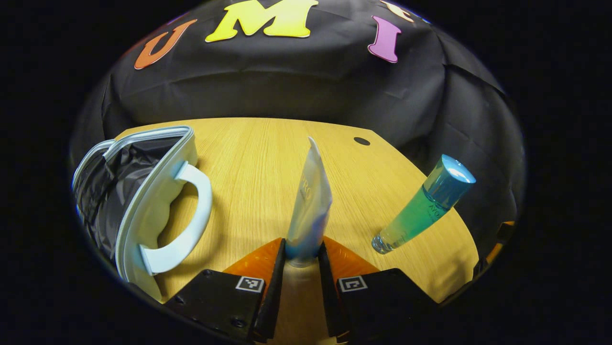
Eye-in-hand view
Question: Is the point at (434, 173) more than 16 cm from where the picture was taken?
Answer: no

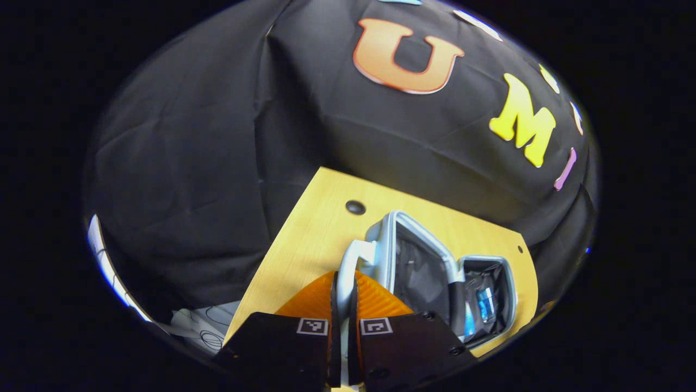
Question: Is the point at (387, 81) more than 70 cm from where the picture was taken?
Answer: no

